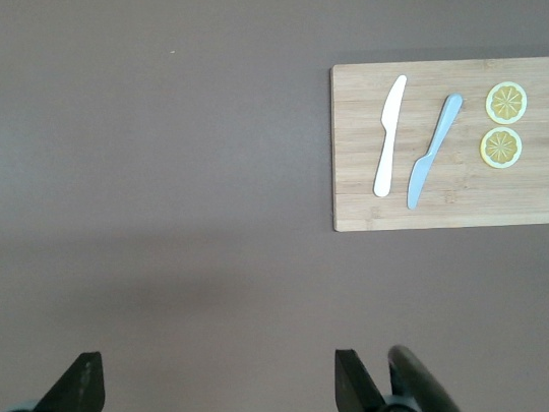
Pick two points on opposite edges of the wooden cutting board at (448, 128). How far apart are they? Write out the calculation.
Real size ≈ 23.9 cm
Endpoints: (446, 60), (451, 227)
Apparent size = √((451 - 446)² + (227 - 60)²) = 167 px
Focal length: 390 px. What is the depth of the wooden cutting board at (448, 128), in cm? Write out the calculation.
Distance from the camera = focal length · real size / apparent size = 390 · 23.9 / 167 = 55.8 cm
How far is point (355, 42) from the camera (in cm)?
56.3
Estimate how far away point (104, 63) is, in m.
0.57
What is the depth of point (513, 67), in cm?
55.5
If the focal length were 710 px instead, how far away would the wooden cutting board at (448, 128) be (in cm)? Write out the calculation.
Distance from the camera = focal length · real size / apparent size = 710 · 23.9 / 167 = 101.6 cm
